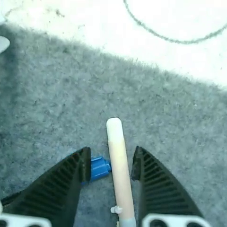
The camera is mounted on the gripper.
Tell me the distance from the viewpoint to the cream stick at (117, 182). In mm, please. 152 mm
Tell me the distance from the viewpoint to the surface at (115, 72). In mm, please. 159 mm
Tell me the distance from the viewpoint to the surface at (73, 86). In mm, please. 159 mm
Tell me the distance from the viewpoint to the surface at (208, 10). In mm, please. 159 mm
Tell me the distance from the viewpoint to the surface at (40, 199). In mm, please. 84 mm
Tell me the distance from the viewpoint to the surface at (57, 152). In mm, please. 160 mm
